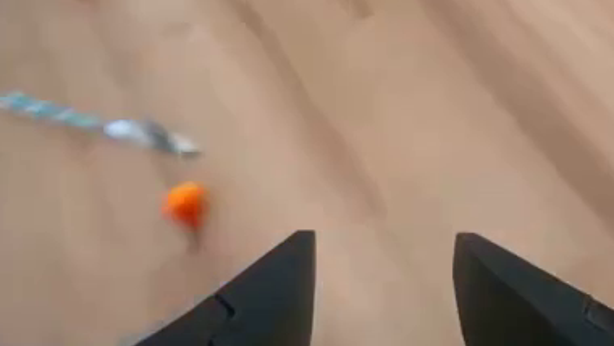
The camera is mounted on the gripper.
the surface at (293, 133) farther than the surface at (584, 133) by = 7.1 cm
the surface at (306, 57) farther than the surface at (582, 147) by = 9.2 cm
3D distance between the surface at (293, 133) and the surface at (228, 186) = 6.6 cm
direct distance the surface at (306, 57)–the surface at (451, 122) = 13.4 cm
